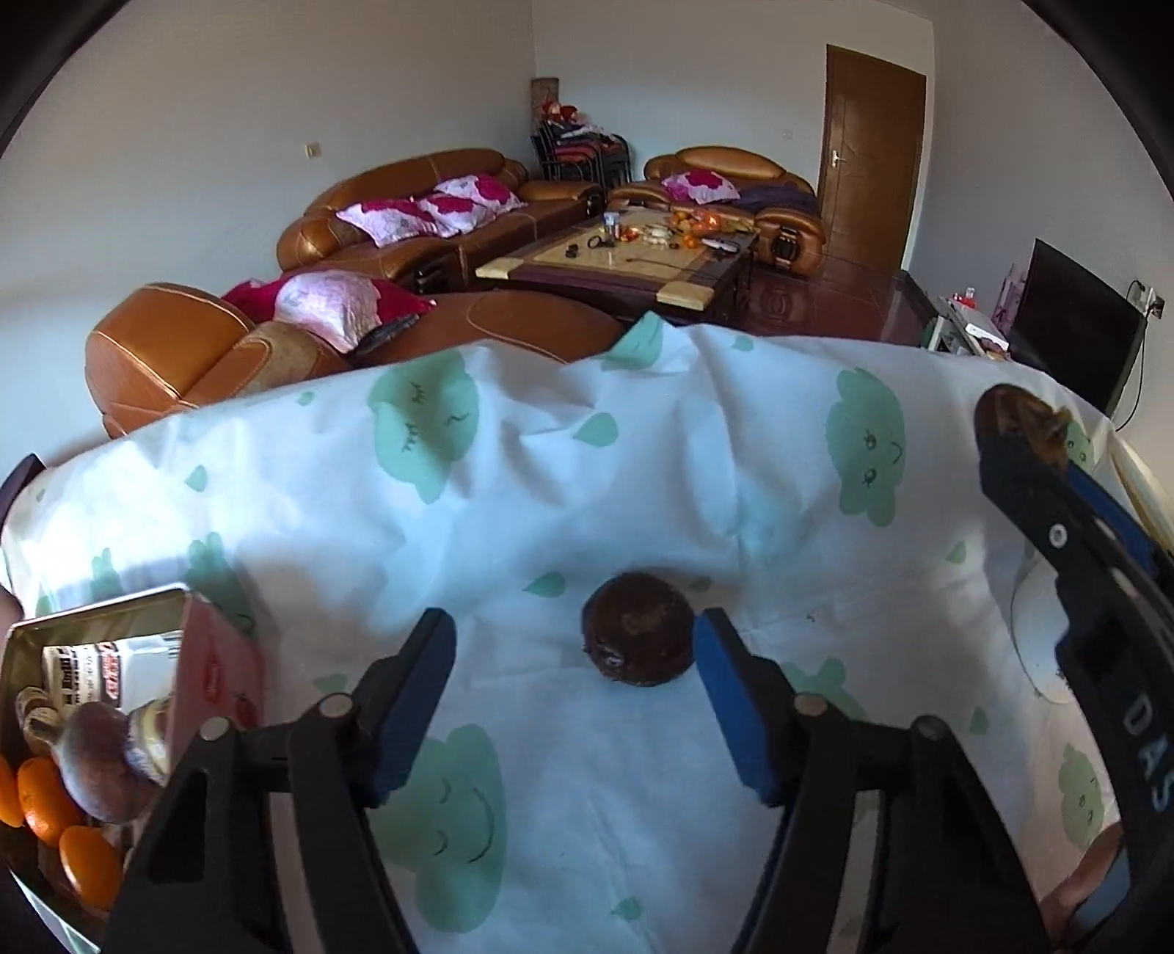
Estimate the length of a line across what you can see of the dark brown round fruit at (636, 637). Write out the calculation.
True size ~ 3.7 cm
Edge pixels: (635, 686), (639, 571)
Size in pixels = sqrt((639 - 635)**2 + (686 - 571)**2) = 115 px
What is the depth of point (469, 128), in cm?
247.9
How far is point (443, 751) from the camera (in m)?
0.123
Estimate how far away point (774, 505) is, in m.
0.153
